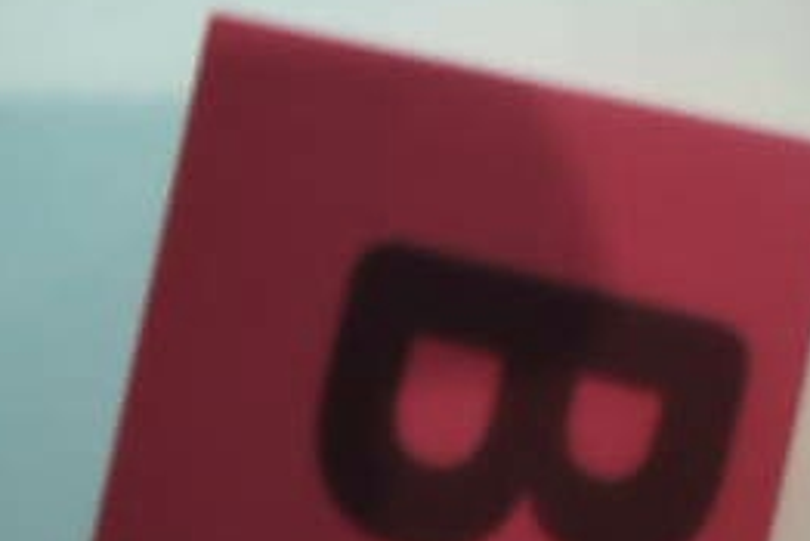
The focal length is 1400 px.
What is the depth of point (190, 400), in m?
0.111
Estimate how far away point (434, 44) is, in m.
0.159
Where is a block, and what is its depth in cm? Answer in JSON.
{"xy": [471, 360], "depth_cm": 10.9}
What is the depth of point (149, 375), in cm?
11.0
